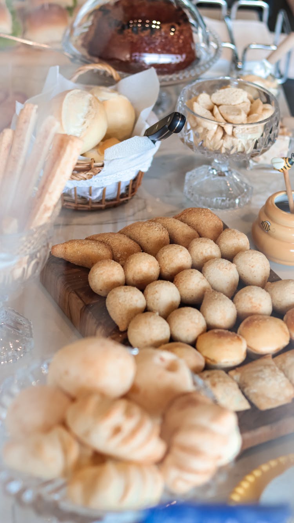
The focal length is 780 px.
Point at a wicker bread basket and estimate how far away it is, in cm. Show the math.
Location: (97, 168)
Edge pixels: (97, 64), (97, 210)
Apparent size = 210 - 64 = 146 px
Actual size ~ 21.0 cm
Depth = focal length * actual size / apparent size = 780 * 21.0 / 146 = 112.2 cm
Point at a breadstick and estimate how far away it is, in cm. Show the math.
Location: (54, 177)
Edge pixels: (34, 226), (71, 136)
Apparent size = sqrt((71 - 34)**2 + (226 - 136)**2) = 97 px
Actual size ~ 10.1 cm
Depth = focal length * actual size / apparent size = 780 * 10.1 / 97 = 81.2 cm
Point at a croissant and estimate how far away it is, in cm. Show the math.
Location: (116, 428)
Edge pixels: (69, 407), (164, 450)
Apparent size = sqrt((164 - 69)**2 + (450 - 407)**2) = 104 px
Actual size ~ 8.6 cm
Depth = focal length * actual size / apparent size = 780 * 8.6 / 104 = 64.5 cm
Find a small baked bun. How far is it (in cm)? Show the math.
Location: (116, 486)
Edge pixels: (67, 489), (162, 484)
Apparent size = sqrt((162 - 67)**2 + (489 - 484)**2) = 95 px
Actual size ~ 7.7 cm
Depth = focal length * actual size / apparent size = 780 * 7.7 / 95 = 63.2 cm
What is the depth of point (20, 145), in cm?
82.3
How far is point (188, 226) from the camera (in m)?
1.00
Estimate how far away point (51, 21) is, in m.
1.53
